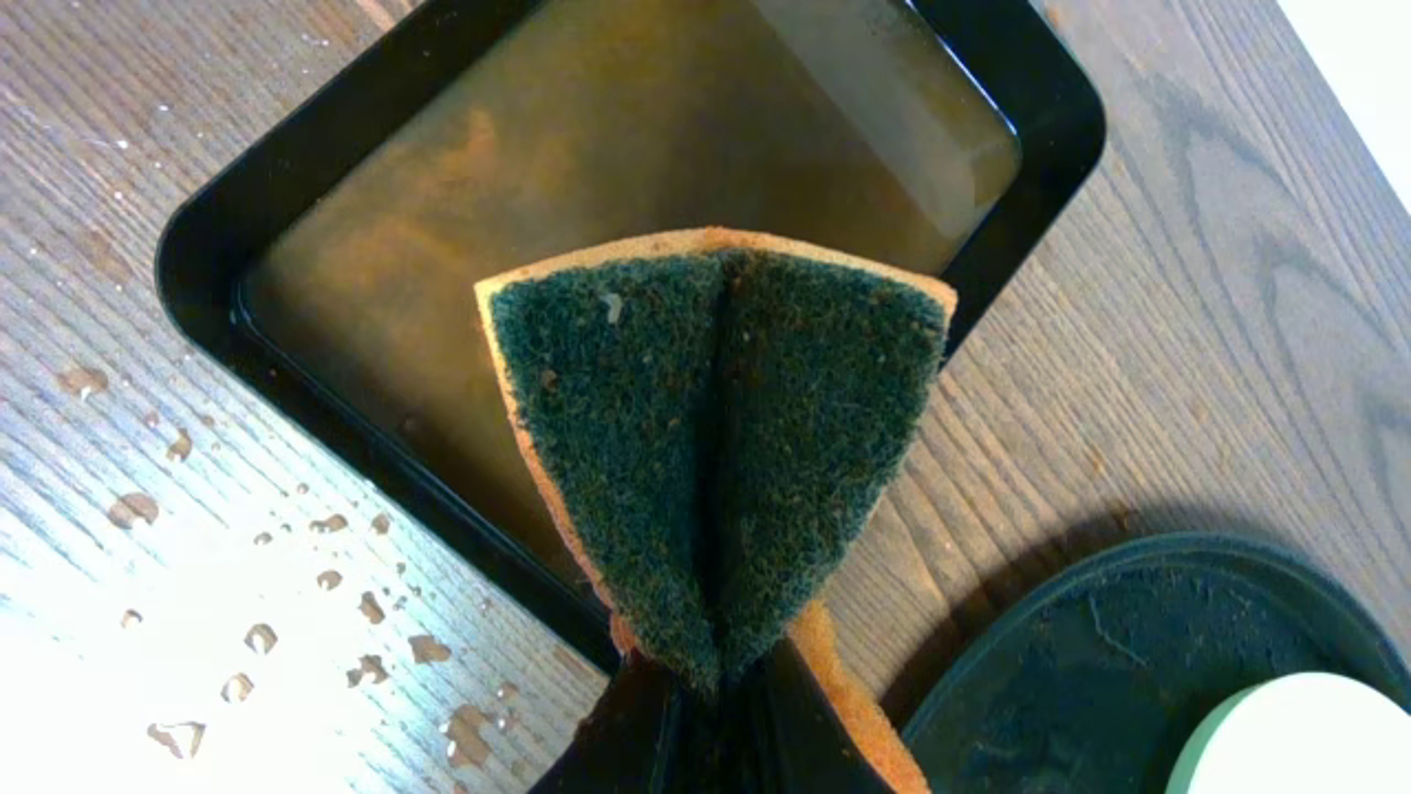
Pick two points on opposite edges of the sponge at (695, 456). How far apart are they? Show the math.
Physical span: about 4.2 cm
Endpoints: (547, 501), (929, 386)
Span in pixels = sqrt((929 - 547)^2 + (501 - 386)^2) = 399 px
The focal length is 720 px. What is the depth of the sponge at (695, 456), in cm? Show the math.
Distance from the camera = focal length * physical span / span in pixels = 720 * 4.2 / 399 = 7.6 cm
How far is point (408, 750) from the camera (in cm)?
22.4
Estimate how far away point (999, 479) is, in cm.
29.9
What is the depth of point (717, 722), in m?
0.07
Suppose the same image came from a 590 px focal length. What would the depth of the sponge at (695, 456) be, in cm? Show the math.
Distance from the camera = focal length * physical span / span in pixels = 590 * 4.2 / 399 = 6.2 cm
